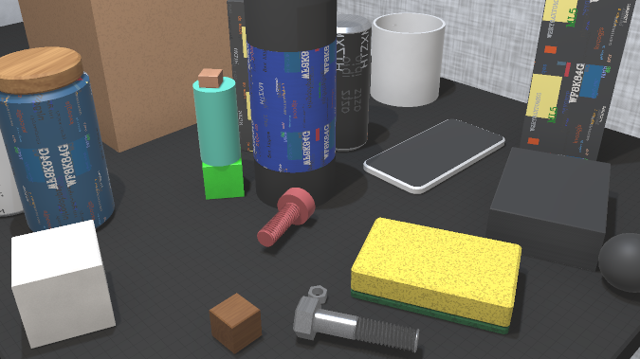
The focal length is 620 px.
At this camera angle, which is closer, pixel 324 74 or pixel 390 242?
pixel 390 242

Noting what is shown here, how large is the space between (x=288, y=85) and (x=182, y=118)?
24.3 centimetres

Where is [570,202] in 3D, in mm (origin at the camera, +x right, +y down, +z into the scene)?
(199, 18, 511)

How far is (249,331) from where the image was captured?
0.42m

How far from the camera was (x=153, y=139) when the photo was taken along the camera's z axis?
0.69 meters

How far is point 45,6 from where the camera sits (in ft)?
2.18

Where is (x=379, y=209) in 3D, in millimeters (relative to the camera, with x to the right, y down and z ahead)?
(54, 27, 569)

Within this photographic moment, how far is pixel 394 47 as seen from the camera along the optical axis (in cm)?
72.8

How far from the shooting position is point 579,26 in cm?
57.5

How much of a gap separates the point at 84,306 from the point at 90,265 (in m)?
0.03

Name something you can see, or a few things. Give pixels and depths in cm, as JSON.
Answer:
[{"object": "bolt", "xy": [349, 327], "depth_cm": 41.7}, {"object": "nut", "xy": [318, 291], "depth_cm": 46.9}, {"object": "phone", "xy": [433, 155], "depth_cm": 63.8}, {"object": "box", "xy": [552, 206], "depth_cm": 50.5}]

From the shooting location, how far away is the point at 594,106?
1.985 feet

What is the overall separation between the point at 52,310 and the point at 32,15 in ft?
1.41

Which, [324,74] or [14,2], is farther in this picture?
[14,2]

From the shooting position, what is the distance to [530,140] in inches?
25.35

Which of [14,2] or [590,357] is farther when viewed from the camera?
[14,2]

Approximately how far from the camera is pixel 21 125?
0.47 meters

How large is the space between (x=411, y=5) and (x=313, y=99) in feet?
2.54
